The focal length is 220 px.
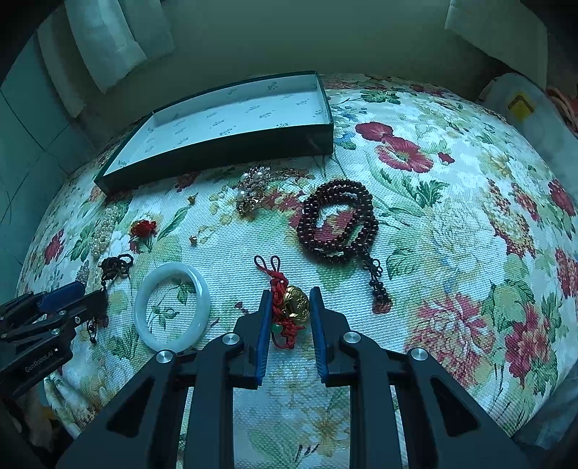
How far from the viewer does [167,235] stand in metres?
0.181

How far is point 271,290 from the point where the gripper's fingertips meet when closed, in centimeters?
1.5

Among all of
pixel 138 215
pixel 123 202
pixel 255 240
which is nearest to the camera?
pixel 255 240

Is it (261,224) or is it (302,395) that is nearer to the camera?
(302,395)

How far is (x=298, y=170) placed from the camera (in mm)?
201

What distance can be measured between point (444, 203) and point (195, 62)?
2.192ft

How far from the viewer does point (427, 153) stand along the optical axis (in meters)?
0.196

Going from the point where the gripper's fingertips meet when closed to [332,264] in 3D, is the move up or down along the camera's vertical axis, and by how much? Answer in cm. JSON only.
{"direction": "up", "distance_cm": 2.1}

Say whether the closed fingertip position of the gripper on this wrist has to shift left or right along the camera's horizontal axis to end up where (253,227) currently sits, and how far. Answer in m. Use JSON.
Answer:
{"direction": "left", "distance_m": 0.031}

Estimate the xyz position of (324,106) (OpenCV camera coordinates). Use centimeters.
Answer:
(4.0, -16.2, 23.0)

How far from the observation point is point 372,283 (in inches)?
5.00

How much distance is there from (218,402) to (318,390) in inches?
3.09

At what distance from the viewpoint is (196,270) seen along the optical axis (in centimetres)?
14.9

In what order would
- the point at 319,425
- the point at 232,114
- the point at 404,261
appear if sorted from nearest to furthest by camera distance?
the point at 319,425 < the point at 404,261 < the point at 232,114

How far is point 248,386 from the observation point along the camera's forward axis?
0.064 metres

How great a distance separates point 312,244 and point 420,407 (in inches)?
4.53

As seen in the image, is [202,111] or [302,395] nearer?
[302,395]

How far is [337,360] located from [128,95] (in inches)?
33.29

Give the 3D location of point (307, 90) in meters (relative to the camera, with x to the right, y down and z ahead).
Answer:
(0.027, -0.256, 0.312)

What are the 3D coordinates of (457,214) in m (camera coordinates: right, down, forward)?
(0.142, -0.023, 0.150)

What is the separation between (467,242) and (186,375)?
198 mm

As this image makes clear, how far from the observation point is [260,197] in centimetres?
17.6

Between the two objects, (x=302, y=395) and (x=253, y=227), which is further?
(x=253, y=227)

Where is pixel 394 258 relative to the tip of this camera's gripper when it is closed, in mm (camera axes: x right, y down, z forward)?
(69, -25, 12)

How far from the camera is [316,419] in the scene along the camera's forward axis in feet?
0.309

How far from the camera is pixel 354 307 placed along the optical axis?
128 mm

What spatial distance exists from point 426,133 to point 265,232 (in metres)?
0.234
